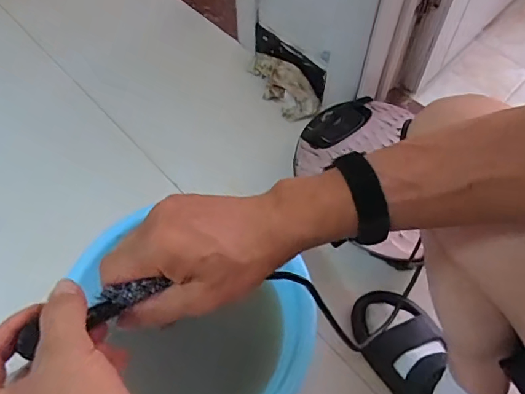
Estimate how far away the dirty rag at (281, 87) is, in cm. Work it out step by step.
Endpoints: (253, 56), (315, 114)
Actual size ≈ 17.7 cm
Apparent size = √((315 − 253)² + (114 − 56)²) = 85 px
Focal length ≈ 460 px
Depth = focal length × actual size / apparent size = 460 × 17.7 / 85 = 95.8 cm
